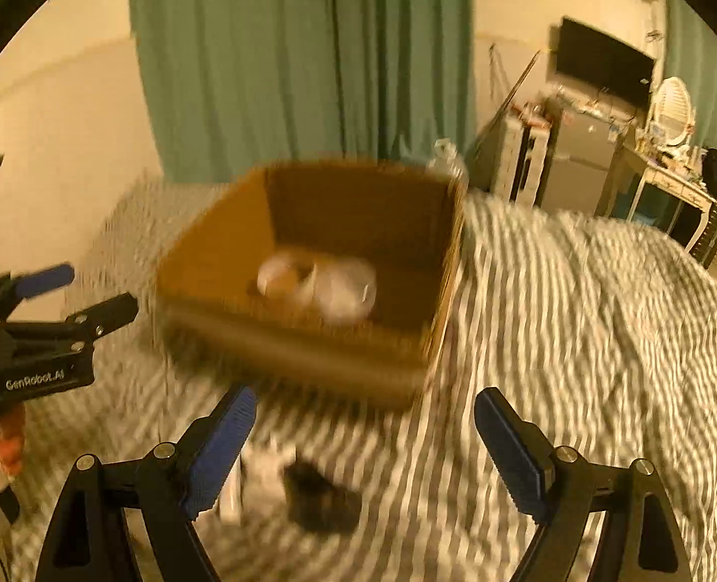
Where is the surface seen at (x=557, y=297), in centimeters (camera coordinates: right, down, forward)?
(27.7, 0.7, 36.5)

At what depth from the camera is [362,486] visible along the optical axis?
0.248 metres

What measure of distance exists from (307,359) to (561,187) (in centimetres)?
187.3

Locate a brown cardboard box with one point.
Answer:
(286, 338)

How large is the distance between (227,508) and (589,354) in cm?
44.8

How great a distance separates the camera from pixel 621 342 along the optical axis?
11.94 inches

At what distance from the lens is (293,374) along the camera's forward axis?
30.7 cm

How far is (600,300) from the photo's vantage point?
0.355m

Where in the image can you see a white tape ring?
[284, 278]

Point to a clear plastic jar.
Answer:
[347,288]

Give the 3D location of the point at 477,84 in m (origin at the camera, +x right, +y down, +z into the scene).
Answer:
(0.780, -1.382, 1.598)

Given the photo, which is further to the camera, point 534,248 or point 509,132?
point 509,132

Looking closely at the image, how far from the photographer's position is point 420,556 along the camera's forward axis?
19.0 centimetres

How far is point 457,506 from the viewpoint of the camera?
0.222 m

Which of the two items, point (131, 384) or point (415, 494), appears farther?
point (131, 384)

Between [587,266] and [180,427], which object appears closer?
[180,427]

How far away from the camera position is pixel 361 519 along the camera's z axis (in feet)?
0.737

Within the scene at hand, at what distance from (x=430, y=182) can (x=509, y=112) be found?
5.893 ft

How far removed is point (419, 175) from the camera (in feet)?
1.134

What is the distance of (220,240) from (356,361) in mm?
241
